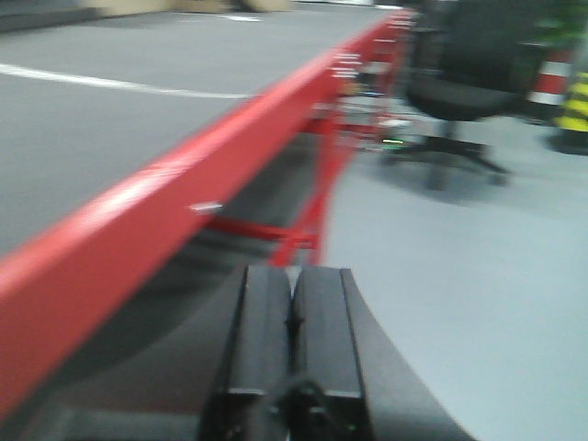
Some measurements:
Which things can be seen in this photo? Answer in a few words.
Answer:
Gripper, red-framed table, office chair, floor, striped objects
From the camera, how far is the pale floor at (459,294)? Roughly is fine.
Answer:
1.6 m
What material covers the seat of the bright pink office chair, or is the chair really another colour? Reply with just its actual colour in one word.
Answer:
Black
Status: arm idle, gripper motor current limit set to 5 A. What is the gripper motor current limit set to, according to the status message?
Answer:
The gripper motor current limit is set to 5 A.
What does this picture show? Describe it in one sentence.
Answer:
A dark gripper points along the edge of a grey-topped table with a red frame, with a swivel chair and striped objects blurred in the background.
